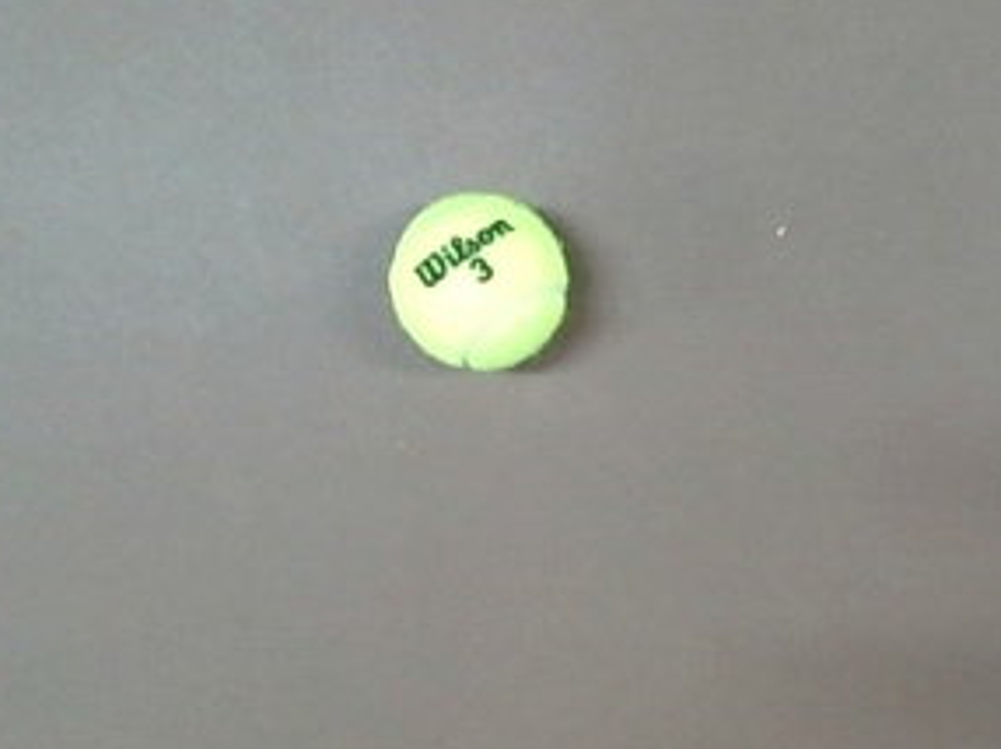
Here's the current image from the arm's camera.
### Any idea how wide the ball is? (in m) Round it. Digits only.
0.07

### Compute the depth of the ball in camera coordinates. (in m) Round it. Digits only.
0.51

